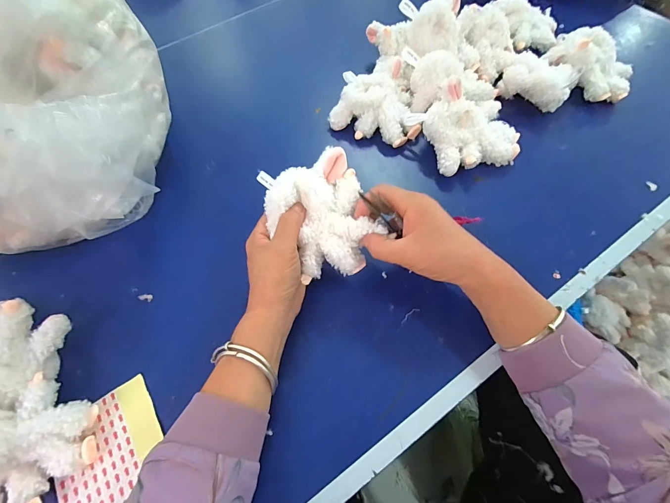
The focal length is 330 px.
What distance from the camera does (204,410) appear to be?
28.0 centimetres

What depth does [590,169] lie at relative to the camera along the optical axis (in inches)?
17.71

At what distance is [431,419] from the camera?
31.9 centimetres

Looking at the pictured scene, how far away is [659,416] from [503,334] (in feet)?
0.403

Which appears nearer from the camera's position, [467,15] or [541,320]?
[541,320]

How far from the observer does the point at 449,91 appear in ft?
1.395

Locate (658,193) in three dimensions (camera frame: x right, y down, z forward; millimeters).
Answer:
(412, -74, 420)

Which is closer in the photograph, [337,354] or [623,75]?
[337,354]

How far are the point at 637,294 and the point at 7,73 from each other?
3.603 ft

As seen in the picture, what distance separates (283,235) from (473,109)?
307mm

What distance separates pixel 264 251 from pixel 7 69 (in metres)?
0.287

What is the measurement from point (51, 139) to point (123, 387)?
0.244 meters

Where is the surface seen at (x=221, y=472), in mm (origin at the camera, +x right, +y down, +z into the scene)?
(-87, 171, 255)

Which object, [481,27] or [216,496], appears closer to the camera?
[216,496]

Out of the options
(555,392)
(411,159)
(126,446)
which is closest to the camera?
(555,392)

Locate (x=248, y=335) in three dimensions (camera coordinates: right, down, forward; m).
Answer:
(-0.082, 0.079, 0.312)

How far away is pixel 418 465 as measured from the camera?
75.5cm

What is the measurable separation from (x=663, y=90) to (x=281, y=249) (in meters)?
0.664

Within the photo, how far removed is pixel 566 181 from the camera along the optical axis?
0.445 m

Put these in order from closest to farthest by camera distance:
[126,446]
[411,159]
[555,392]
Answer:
[555,392] < [126,446] < [411,159]

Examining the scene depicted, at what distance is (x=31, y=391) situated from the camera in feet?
1.026

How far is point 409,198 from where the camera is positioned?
0.317 metres

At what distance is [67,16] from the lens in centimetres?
33.4
